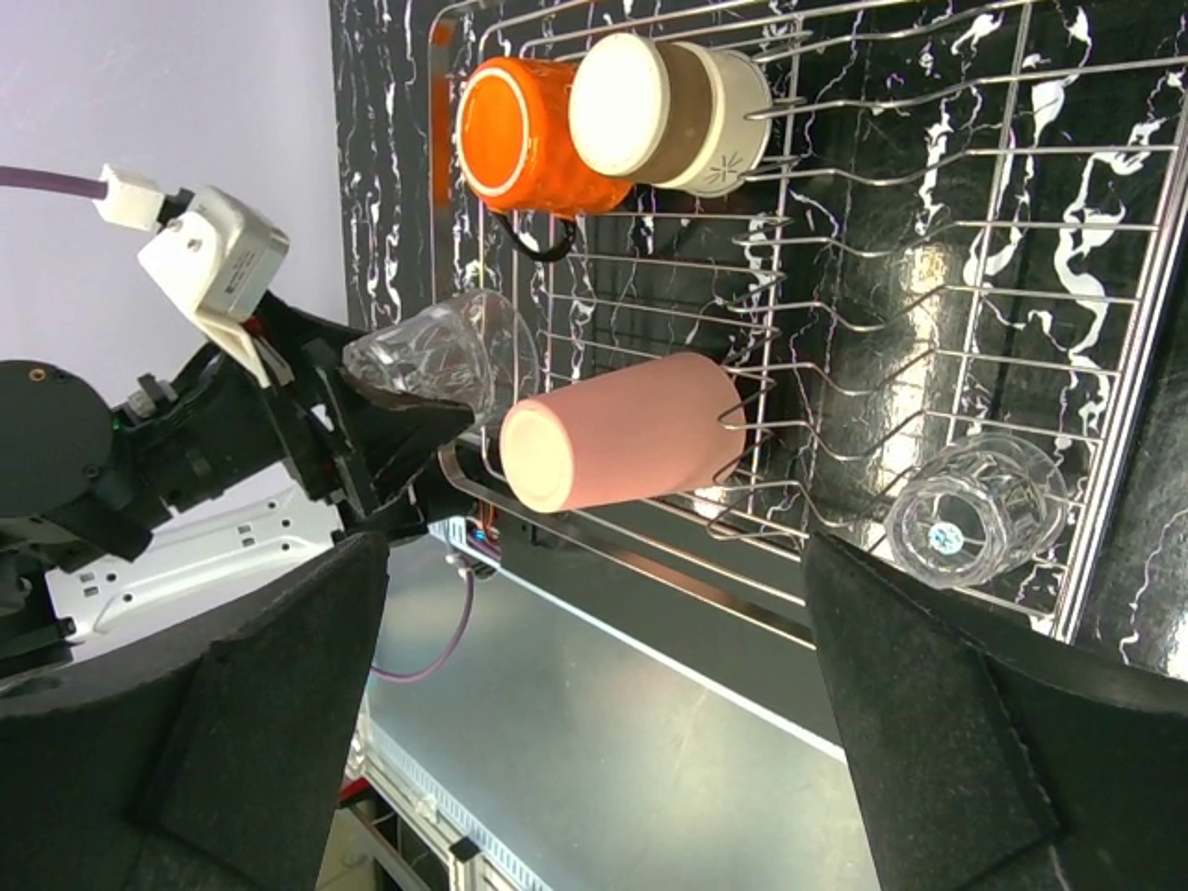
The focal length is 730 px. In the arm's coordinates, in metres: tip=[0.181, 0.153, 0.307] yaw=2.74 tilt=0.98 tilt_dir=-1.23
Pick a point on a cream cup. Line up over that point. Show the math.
Cream cup: pixel (669, 112)
Going straight down, the gripper lands at: (1028, 402)
Offset right in the picture ≈ -0.136 m
Offset up in the picture ≈ 0.137 m
Picture right, in the arm's axes = (cos(yaw), sin(yaw)) = (cos(2.74), sin(2.74)) = (-0.920, 0.391)
Picture up, in the arm's axes = (-sin(yaw), cos(yaw)) = (-0.391, -0.920)
Move = offset right × picture right + offset up × picture up = -0.136 × (-0.920, 0.391) + 0.137 × (-0.391, -0.920) = (0.072, -0.179) m
Goal = tip + move = (0.181, 0.153) + (0.072, -0.179) = (0.253, -0.026) m
Length of the move = √(0.072² + (-0.179)²) = 0.193 m
Lined up before the move (within 0.02 m)? 0.193 ≥ 0.02, so no
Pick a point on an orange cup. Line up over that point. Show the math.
Orange cup: pixel (529, 140)
Going straight down, the gripper lands at: (1028, 402)
Offset right in the picture ≈ -0.229 m
Offset up in the picture ≈ 0.136 m
Picture right, in the arm's axes = (cos(yaw), sin(yaw)) = (cos(2.74), sin(2.74)) = (-0.920, 0.391)
Picture up, in the arm's axes = (-sin(yaw), cos(yaw)) = (-0.391, -0.920)
Move = offset right × picture right + offset up × picture up = -0.229 × (-0.920, 0.391) + 0.136 × (-0.391, -0.920) = (0.158, -0.215) m
Goal = tip + move = (0.181, 0.153) + (0.158, -0.215) = (0.339, -0.062) m
Length of the move = √(0.158² + (-0.215)²) = 0.267 m
Lined up before the move (within 0.02 m)? 0.267 ≥ 0.02, so no
